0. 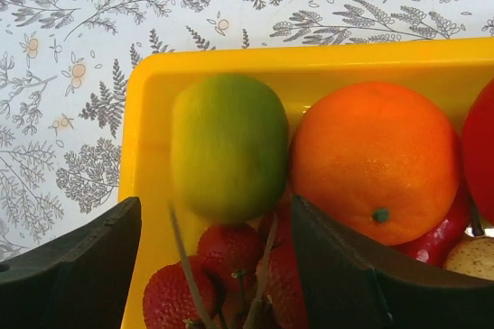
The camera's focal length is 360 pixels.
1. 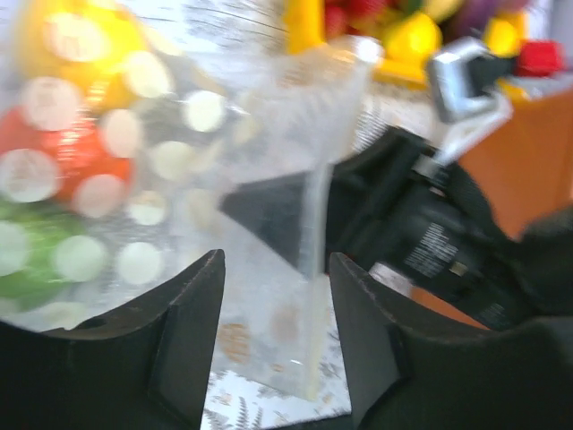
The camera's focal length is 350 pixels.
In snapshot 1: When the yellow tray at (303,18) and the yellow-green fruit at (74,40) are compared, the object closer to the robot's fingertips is the yellow-green fruit.
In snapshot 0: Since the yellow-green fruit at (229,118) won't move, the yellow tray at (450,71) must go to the left in the image to meet it.
